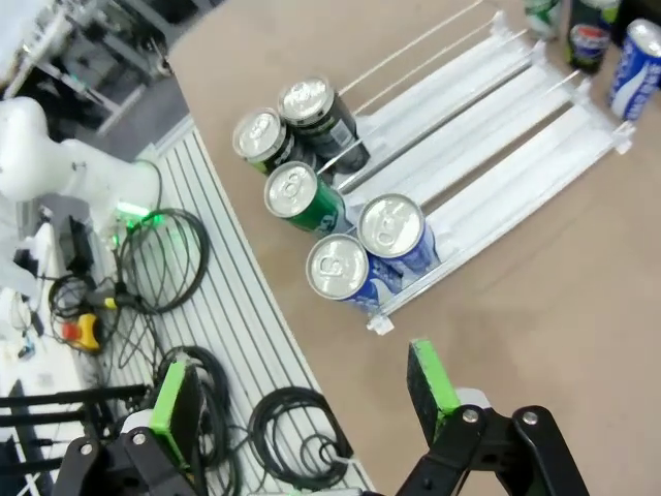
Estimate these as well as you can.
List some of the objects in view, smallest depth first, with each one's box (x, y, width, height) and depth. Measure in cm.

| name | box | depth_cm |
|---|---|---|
| blue soda can | [357, 193, 83, 83] | 27.9 |
| black soda can | [566, 0, 54, 74] | 28.0 |
| blue soda can | [306, 234, 96, 79] | 28.9 |
| green soda can | [264, 161, 88, 76] | 31.7 |
| black soda can | [278, 76, 92, 98] | 31.9 |
| black soda can | [232, 109, 90, 66] | 33.6 |
| white can rack | [335, 11, 299, 324] | 39.4 |

